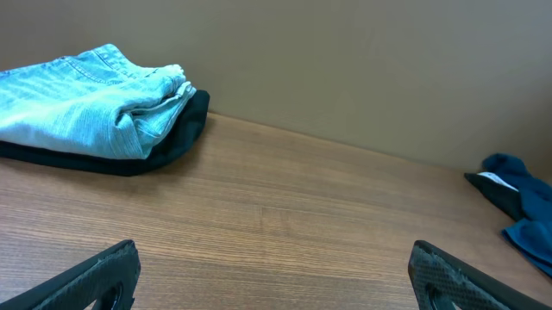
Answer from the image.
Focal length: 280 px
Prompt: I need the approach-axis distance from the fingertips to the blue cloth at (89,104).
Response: 22 cm

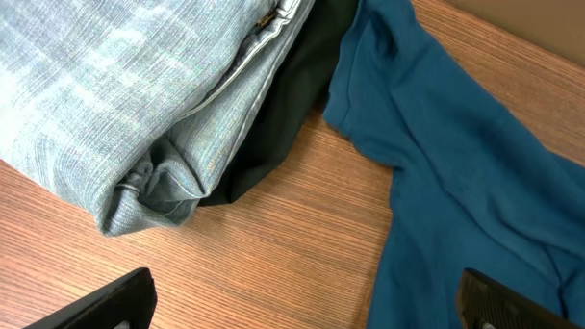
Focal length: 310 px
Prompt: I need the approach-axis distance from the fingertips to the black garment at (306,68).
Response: 19 cm

